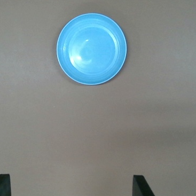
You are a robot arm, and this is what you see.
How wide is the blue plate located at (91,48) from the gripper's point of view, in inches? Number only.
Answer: 8.0
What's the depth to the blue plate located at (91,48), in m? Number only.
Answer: 0.604
